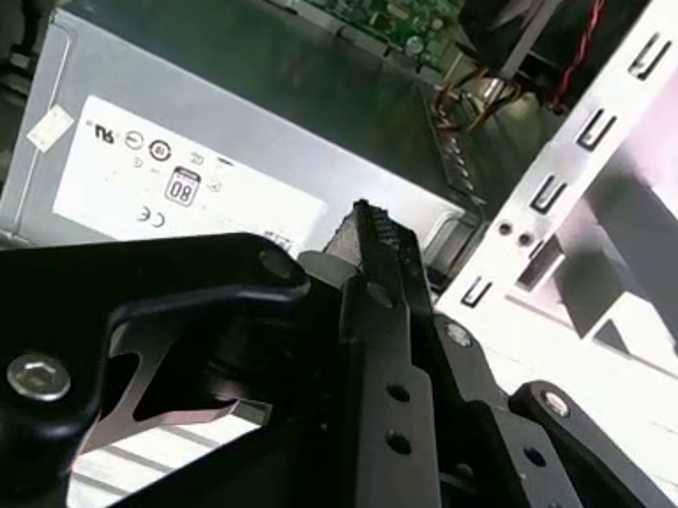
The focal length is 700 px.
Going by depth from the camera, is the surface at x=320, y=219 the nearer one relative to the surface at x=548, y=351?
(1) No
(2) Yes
2

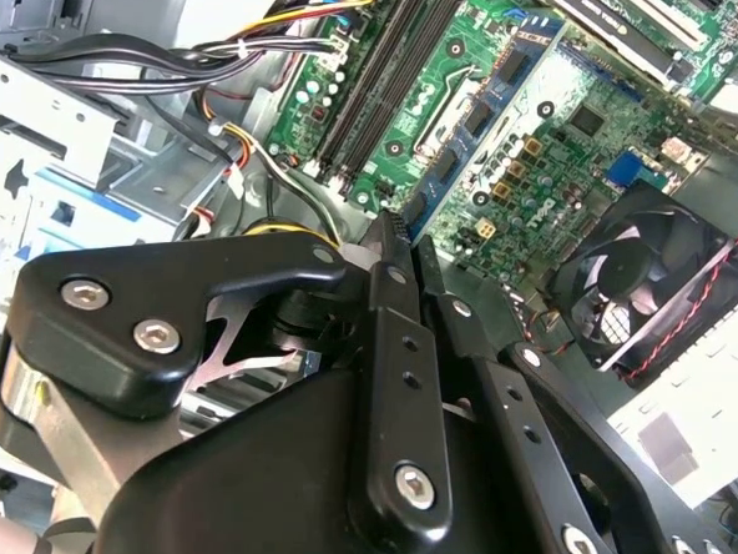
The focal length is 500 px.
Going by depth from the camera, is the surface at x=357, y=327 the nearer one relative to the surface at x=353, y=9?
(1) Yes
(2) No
1

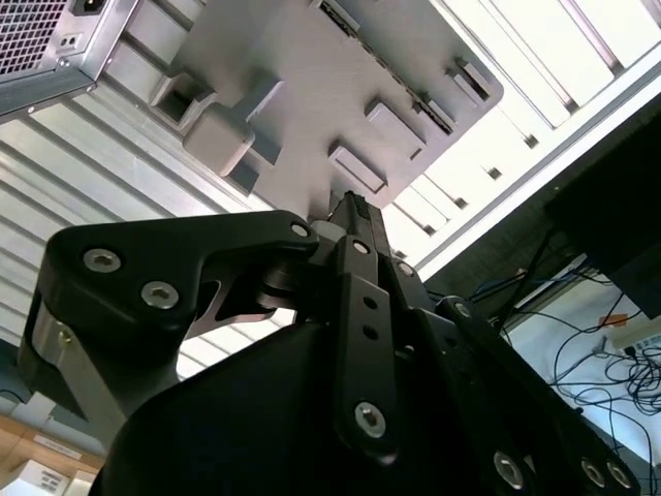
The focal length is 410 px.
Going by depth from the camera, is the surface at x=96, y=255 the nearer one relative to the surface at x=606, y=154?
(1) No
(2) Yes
2

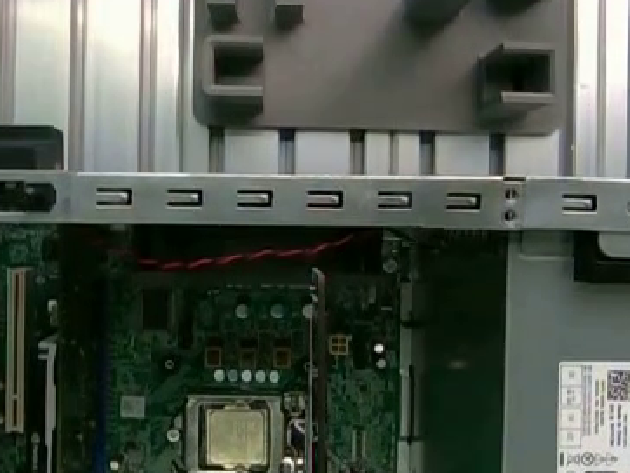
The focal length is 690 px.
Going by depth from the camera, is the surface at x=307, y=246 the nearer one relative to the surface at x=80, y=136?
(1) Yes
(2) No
1

